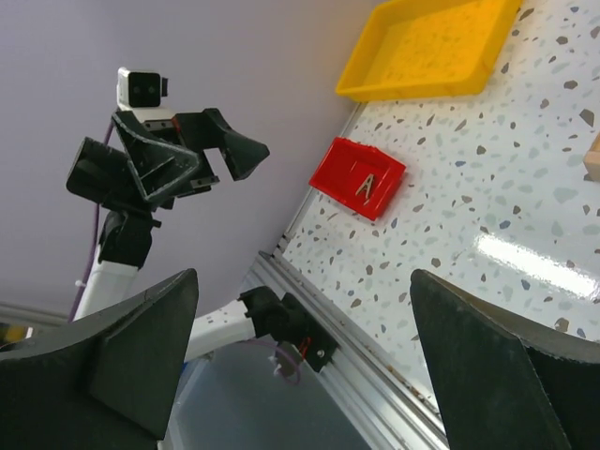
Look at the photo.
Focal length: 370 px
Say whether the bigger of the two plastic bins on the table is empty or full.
The bigger bin looks empty.

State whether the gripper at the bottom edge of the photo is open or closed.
It is open.

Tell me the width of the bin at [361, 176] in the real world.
about 131 millimetres

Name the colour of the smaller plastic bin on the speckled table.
The smaller bin is red.

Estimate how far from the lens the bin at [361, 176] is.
about 795 millimetres

